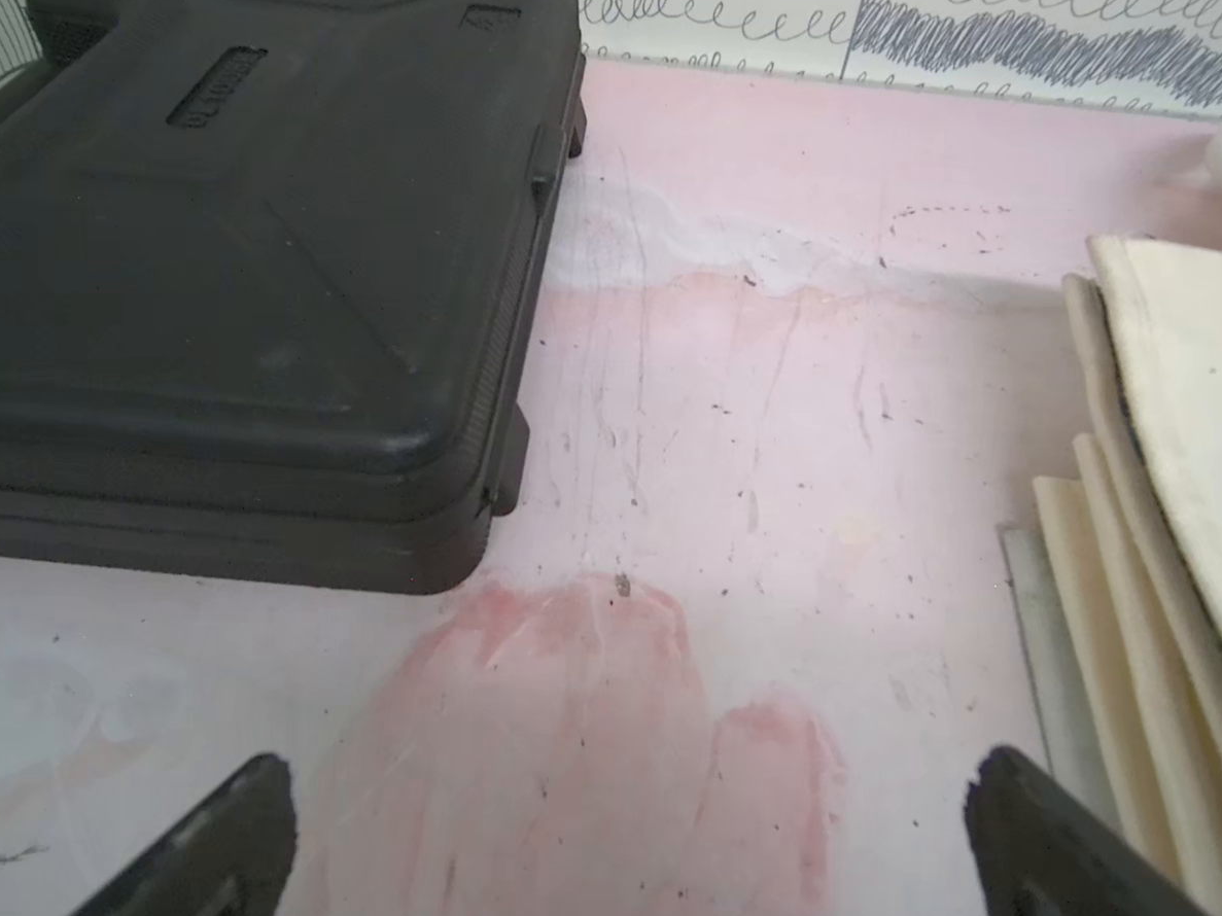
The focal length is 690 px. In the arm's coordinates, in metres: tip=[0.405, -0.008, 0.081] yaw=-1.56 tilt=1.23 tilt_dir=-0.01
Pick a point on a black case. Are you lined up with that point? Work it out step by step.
Black case: at (156, 332)
Where the gripper would land, going straight down: (615, 893)
Error right in the image ≈ -0.097 m
Error up in the image ≈ 0.076 m
Image right, in the arm's axes = (cos(yaw), sin(yaw)) = (cos(-1.56), sin(-1.56)) = (0.011, -1.000)
Image up, in the arm's axes = (-sin(yaw), cos(yaw)) = (1.000, 0.011)
Move = error right × image right + error up × image up = -0.097 × (0.011, -1.000) + 0.076 × (1.000, 0.011) = (0.075, 0.098) m
Goal = tip + move = (0.405, -0.008) + (0.075, 0.098) = (0.480, 0.090) m
Distance to move = √(0.075² + 0.098²) = 0.123 m
Lined up (within 0.02 m)? 0.123 ≥ 0.02, so no
